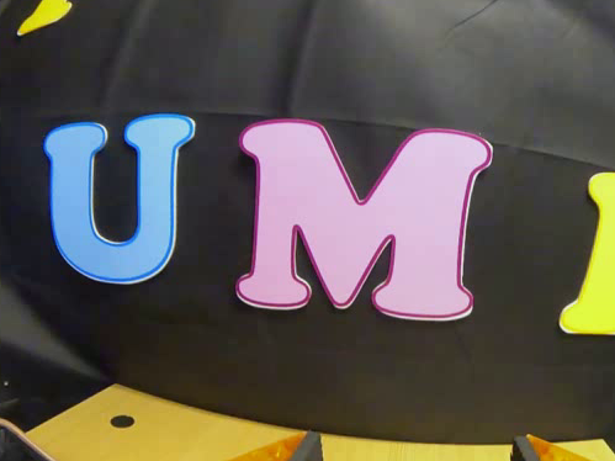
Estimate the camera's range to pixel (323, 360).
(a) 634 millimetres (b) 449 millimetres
(a) 634 millimetres
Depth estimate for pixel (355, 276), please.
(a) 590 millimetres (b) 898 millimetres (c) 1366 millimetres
(a) 590 millimetres
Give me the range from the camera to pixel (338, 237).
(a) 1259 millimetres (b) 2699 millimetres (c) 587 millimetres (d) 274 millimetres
(c) 587 millimetres
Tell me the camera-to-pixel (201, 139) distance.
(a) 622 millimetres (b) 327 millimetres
(a) 622 millimetres
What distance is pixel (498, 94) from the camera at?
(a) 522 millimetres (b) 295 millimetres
(a) 522 millimetres
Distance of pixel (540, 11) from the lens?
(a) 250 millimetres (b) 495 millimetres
(b) 495 millimetres
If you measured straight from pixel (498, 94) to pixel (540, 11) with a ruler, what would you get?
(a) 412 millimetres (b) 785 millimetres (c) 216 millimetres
(c) 216 millimetres
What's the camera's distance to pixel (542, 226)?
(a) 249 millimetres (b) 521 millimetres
(b) 521 millimetres
